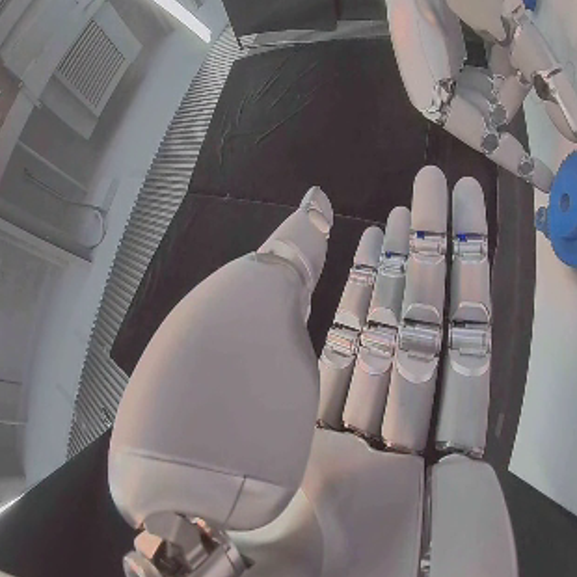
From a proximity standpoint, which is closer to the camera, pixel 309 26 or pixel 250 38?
pixel 309 26

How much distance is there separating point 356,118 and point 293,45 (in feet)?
2.004

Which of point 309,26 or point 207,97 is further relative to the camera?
point 207,97

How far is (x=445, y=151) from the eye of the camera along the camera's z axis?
0.636 m

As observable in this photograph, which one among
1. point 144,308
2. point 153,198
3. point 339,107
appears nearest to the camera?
point 339,107

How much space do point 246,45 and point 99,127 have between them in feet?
3.854

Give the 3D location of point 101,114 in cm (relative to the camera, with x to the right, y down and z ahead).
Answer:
(-140.8, -104.0, 141.5)

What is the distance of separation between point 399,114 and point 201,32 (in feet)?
4.872

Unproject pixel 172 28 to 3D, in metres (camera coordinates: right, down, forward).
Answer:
(-0.999, -1.770, 1.580)

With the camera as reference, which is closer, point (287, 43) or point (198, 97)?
point (287, 43)

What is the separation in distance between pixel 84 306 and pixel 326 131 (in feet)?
5.297

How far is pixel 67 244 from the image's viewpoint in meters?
1.348

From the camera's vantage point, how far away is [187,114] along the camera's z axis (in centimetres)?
136.2

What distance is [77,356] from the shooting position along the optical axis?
125.8 cm

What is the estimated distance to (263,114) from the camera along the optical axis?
103.2cm

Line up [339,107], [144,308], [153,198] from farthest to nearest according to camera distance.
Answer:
[153,198], [144,308], [339,107]

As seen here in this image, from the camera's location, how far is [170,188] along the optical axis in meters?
1.229

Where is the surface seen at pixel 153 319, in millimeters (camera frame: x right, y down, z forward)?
(-598, 110, 1023)

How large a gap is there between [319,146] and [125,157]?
1389mm

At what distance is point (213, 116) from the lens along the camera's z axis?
1211 mm

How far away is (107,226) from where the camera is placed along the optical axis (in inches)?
54.05

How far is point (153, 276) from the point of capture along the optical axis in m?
1.091

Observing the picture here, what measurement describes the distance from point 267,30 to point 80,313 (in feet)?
5.708
